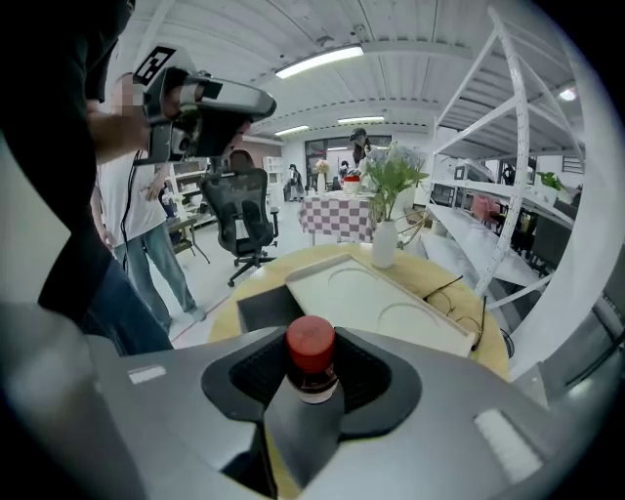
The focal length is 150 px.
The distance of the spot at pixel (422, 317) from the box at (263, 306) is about 23 centimeters.
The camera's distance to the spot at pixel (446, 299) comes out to 25 centimeters.
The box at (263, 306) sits 23 centimeters from the camera.
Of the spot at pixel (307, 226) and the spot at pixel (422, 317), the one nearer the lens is the spot at pixel (422, 317).
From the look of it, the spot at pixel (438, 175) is 336 centimeters from the camera.
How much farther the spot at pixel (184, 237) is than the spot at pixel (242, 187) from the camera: 69 centimeters.
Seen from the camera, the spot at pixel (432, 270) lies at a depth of 34 centimeters.
